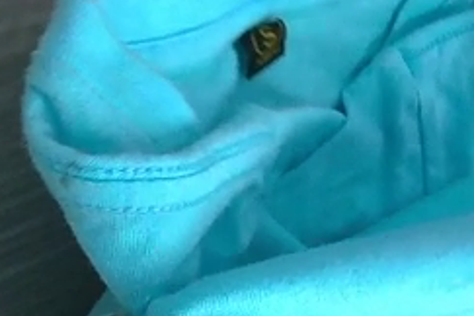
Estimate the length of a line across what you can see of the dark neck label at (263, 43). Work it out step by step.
Physical size: about 1.7 cm
Edges: (240, 59), (286, 29)
Size in pixels = sqrt((286 - 240)^2 + (59 - 29)^2) = 55 px
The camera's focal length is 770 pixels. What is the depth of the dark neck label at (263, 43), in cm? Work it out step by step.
Depth = focal length * physical size / size in pixels = 770 * 1.7 / 55 = 23.8 cm
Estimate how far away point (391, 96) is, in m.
0.271
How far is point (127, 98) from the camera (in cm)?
17.9
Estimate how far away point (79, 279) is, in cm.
23.8
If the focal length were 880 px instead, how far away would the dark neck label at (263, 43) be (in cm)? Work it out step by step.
Depth = focal length * physical size / size in pixels = 880 * 1.7 / 55 = 27.2 cm
